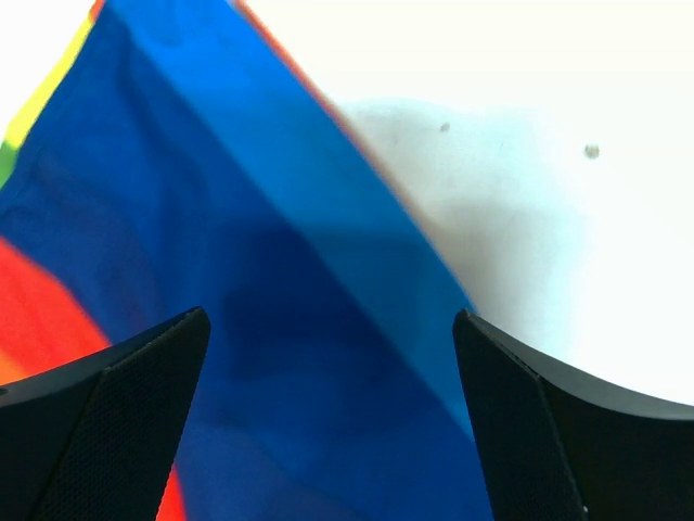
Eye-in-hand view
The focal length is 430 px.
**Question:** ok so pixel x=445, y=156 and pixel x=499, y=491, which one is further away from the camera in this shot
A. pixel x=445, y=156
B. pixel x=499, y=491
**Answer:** A.

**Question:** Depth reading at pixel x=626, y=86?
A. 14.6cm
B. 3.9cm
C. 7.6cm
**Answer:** A.

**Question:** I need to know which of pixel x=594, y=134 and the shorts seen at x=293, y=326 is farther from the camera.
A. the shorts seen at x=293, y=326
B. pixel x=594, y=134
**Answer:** A.

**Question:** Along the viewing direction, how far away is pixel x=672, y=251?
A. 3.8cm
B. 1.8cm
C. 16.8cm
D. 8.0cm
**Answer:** C.

